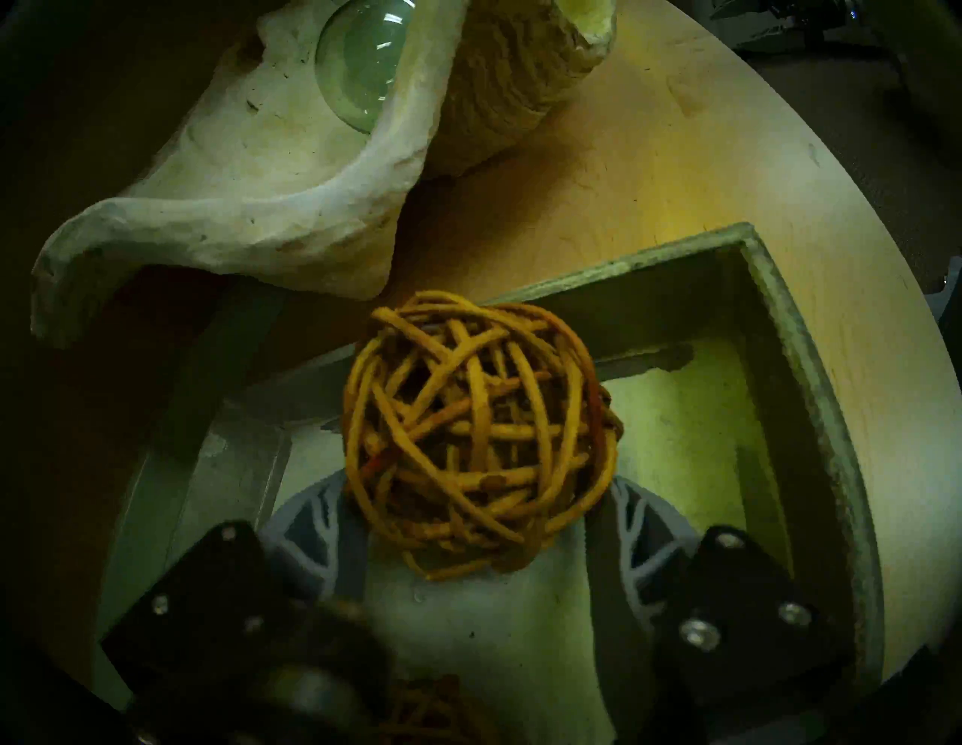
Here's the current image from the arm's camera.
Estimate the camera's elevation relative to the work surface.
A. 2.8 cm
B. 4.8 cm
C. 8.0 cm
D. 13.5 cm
D.
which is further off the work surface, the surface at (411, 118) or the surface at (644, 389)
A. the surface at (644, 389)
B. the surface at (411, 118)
B.
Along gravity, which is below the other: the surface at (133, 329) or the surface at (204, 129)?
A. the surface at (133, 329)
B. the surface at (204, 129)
A.
